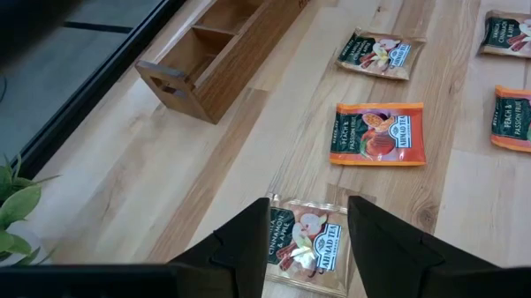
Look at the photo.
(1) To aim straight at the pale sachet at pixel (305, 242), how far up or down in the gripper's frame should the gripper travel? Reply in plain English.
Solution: Nudge it 72 millimetres down.
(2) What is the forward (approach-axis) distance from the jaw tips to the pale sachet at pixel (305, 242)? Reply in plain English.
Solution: Approx. 81 millimetres.
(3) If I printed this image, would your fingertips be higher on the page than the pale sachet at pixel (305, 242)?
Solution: Yes.
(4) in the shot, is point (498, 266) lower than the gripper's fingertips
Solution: Yes.
